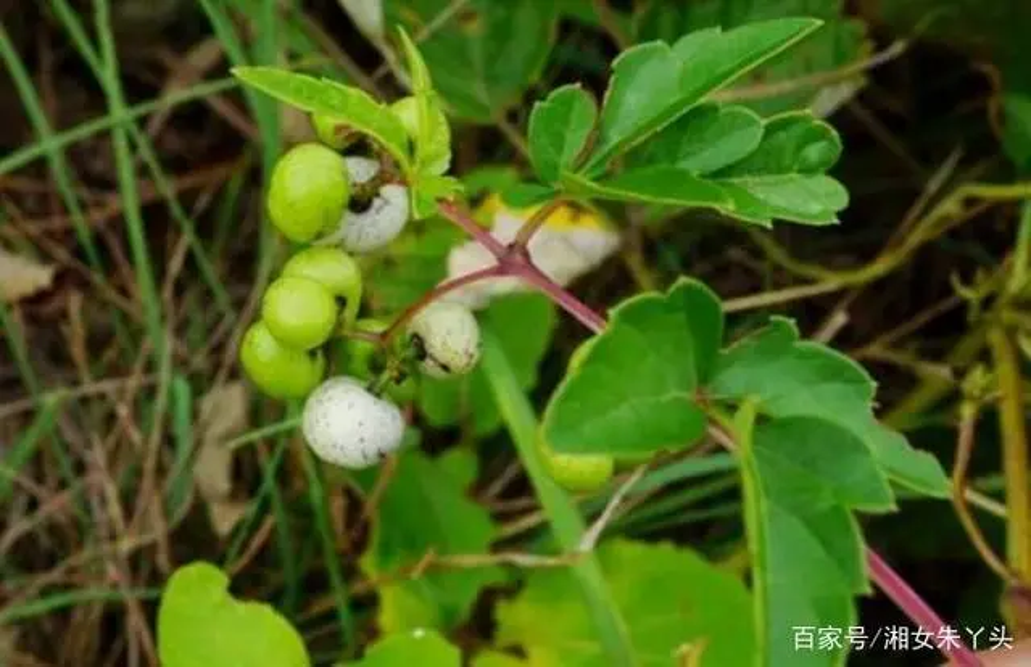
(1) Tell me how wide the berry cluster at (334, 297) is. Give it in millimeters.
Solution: 17
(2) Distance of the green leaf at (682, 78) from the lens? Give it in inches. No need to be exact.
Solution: 8
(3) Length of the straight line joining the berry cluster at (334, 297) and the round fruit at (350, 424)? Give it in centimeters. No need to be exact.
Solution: 1
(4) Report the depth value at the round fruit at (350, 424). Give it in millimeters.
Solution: 205
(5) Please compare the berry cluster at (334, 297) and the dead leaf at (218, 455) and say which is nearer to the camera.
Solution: berry cluster
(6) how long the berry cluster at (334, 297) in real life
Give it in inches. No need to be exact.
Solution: 1
